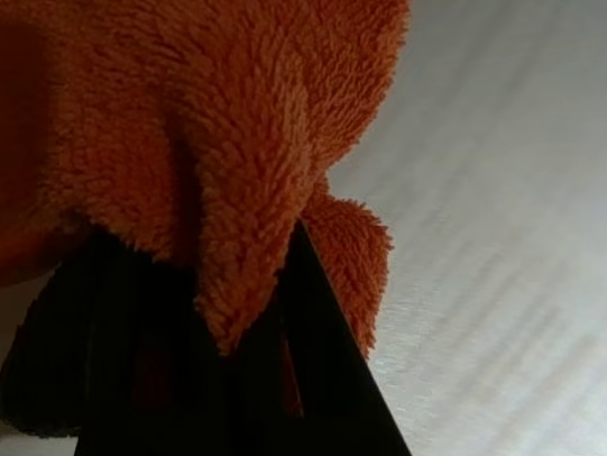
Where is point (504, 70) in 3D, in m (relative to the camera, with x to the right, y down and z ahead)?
(0.074, -0.060, 0.301)

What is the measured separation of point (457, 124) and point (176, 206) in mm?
211

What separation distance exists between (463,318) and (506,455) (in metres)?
0.05

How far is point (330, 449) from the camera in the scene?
8.1cm

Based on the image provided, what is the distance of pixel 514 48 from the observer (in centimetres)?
30.3

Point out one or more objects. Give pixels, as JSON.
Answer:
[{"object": "orange fluffy cloth", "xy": [146, 43]}]

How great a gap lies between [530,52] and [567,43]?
0.055 feet

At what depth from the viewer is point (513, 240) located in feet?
0.97

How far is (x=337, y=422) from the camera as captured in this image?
8.4cm

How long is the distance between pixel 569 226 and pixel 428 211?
0.06 meters

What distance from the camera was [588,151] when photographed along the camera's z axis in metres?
0.31

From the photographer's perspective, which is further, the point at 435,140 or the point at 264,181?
the point at 435,140

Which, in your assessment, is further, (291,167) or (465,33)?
(465,33)

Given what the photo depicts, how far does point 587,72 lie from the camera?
31.3 cm

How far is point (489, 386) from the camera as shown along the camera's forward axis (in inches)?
11.35

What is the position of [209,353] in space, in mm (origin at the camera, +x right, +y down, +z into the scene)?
(-12, 16, 90)

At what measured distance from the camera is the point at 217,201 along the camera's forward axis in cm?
9.5
